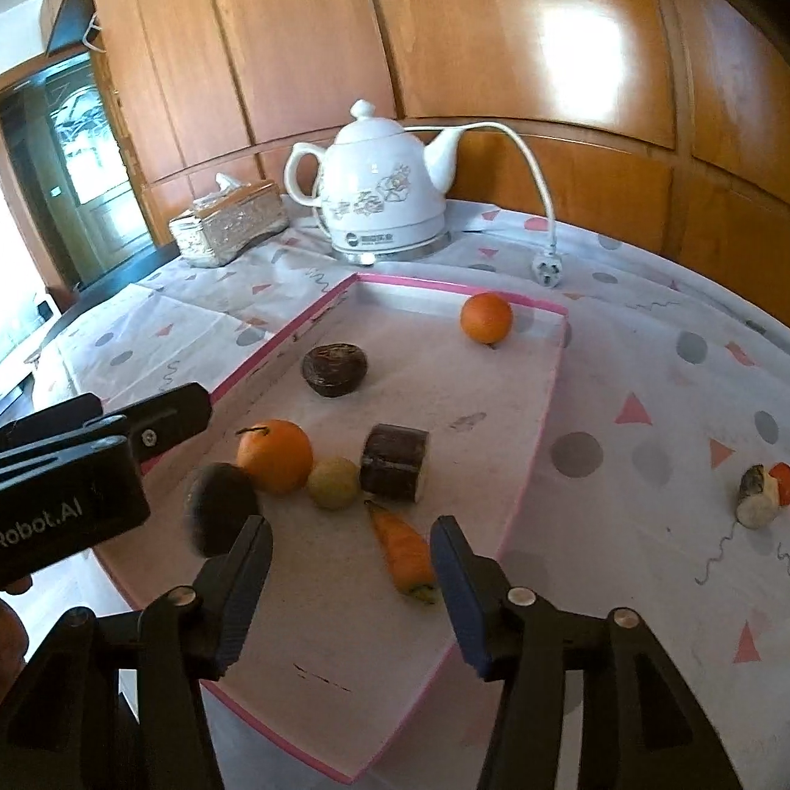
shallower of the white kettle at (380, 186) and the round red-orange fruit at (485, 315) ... The round red-orange fruit
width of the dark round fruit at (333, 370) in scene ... 4cm
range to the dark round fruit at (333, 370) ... 24cm
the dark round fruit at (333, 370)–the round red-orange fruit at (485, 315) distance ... 11cm
